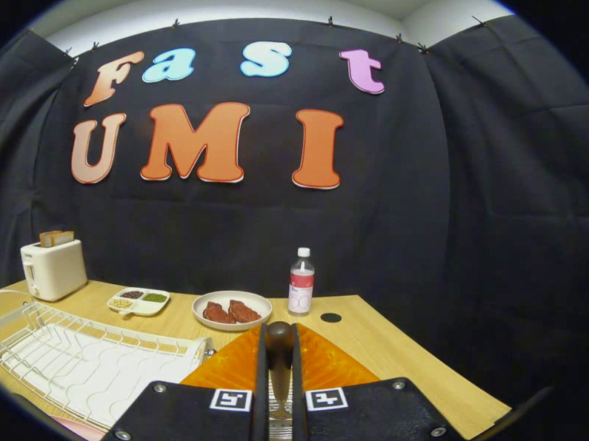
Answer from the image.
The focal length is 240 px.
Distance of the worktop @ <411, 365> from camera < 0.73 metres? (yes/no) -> yes
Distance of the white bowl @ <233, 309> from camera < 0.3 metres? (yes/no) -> no
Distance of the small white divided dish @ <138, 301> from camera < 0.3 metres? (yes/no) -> no
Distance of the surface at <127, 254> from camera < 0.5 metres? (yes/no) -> no
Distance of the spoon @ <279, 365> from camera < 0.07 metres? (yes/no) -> no
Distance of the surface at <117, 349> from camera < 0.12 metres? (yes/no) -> no
